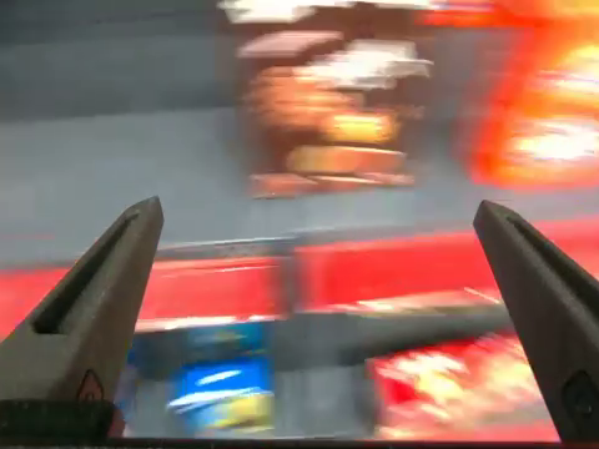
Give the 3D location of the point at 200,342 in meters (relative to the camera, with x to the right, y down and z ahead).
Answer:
(-0.141, 0.167, 0.574)

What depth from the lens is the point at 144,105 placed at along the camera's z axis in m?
0.330

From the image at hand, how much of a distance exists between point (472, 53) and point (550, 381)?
34.2 cm

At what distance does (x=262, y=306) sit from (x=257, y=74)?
0.418 ft

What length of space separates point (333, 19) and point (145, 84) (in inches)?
9.07

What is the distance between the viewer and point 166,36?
0.402 m

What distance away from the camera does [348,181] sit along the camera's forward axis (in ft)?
0.806

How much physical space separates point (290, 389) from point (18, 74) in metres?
0.494

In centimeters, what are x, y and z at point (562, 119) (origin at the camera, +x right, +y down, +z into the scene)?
(13.9, -5.6, 21.8)

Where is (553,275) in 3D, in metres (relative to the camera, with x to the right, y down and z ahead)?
(0.058, 0.012, 0.094)

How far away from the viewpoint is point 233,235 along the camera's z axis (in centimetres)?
23.5

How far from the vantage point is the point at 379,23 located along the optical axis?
0.181m

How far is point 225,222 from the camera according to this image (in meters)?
0.241

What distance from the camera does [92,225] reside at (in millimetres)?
245

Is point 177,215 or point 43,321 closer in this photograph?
point 43,321

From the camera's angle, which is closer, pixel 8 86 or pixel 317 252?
pixel 317 252

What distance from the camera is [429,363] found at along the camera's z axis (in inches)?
19.09

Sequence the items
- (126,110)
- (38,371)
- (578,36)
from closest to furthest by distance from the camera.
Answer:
1. (38,371)
2. (578,36)
3. (126,110)

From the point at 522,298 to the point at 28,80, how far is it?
0.430 meters

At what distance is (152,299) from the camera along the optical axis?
0.231 meters

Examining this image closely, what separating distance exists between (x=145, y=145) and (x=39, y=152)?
79mm

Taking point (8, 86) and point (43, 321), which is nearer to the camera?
point (43, 321)

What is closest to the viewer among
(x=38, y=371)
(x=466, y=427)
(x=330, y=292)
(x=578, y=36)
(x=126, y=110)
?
(x=38, y=371)
